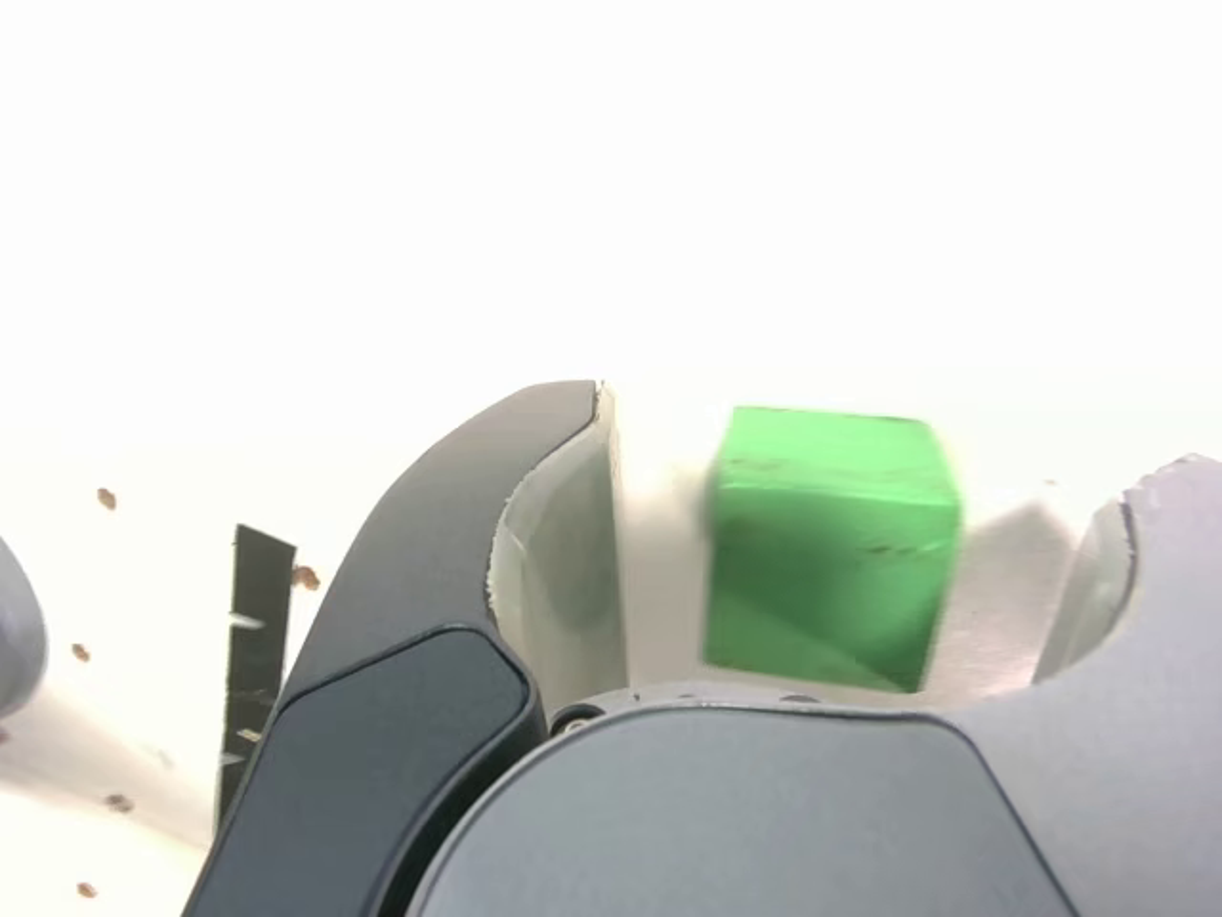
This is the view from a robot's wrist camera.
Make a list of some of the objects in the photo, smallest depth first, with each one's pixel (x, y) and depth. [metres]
green cube: [837, 535]; 0.126 m
black strip: [262, 579]; 0.214 m

